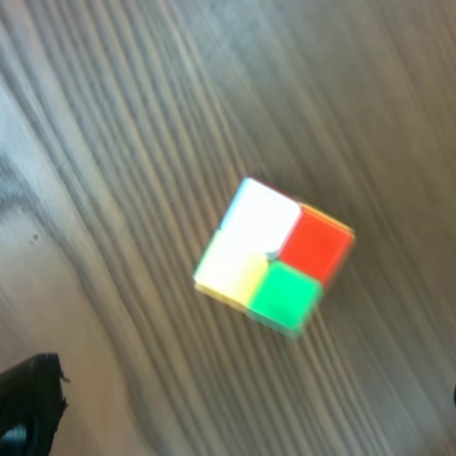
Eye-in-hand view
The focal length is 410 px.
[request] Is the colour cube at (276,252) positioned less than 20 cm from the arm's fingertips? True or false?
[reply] true
